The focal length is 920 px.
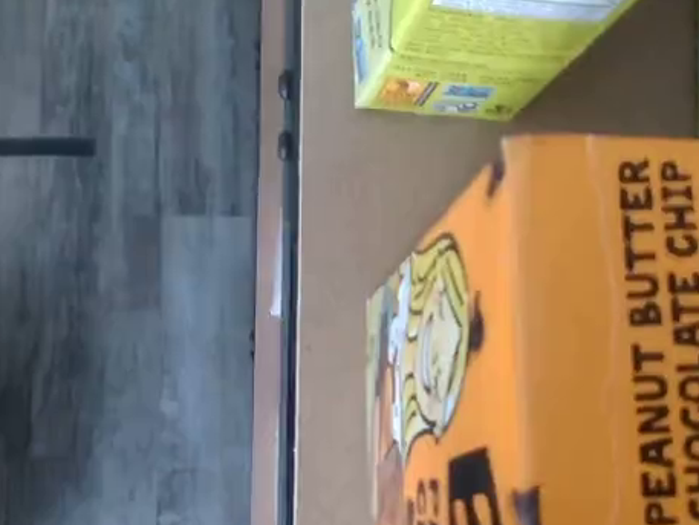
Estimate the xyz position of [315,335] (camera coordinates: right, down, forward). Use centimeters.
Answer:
(-0.9, 2.1, 25.9)

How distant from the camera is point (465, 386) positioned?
142 millimetres

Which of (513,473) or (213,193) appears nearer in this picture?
(513,473)

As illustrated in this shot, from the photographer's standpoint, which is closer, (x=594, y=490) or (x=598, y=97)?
(x=594, y=490)

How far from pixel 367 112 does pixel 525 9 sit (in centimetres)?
7.6

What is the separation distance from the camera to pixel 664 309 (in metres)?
0.119

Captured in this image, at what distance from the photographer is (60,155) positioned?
989 mm

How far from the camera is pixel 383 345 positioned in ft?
0.731

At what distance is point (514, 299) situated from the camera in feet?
0.393

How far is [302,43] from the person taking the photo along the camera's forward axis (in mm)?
280

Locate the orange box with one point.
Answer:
(620,398)

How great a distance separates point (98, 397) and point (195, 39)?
39.8 cm

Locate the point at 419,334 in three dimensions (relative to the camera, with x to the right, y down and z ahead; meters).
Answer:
(0.014, 0.014, 0.177)

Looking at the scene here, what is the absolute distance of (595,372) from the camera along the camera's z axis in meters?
0.117

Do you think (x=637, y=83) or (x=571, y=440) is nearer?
(x=571, y=440)

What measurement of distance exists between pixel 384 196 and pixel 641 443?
0.531ft

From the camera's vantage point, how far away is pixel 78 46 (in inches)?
39.93

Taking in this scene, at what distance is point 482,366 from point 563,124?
0.166 metres
